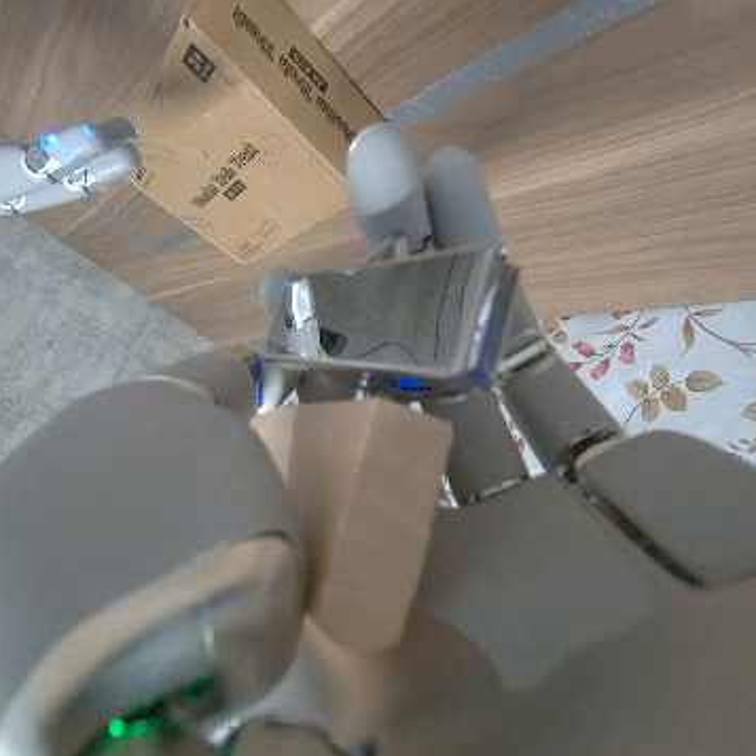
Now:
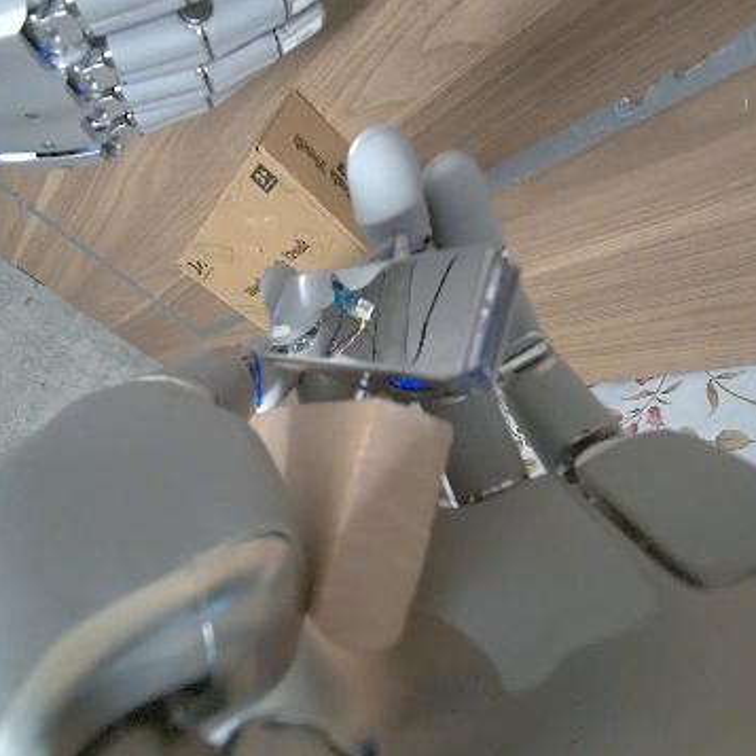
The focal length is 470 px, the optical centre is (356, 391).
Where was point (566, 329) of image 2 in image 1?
[544, 256]
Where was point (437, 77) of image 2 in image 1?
out of view
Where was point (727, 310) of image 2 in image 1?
[715, 242]
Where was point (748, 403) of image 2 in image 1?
[724, 342]
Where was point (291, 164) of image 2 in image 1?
[229, 45]
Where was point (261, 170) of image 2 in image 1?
[194, 52]
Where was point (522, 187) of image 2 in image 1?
[503, 88]
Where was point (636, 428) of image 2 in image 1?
[607, 364]
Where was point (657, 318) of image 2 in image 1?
[641, 248]
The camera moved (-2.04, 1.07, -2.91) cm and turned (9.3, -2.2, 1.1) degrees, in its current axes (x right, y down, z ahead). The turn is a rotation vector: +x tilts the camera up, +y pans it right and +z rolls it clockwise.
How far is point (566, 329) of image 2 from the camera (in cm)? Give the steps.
Same point in image 1: (544, 256)
Lens distortion: small, but non-square pixels can throw off triangulation
Estimated depth ≈ 47.3 cm
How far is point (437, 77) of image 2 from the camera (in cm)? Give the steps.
Same point in image 1: out of view, so can't triangulate
Estimated depth ≈ 31.8 cm
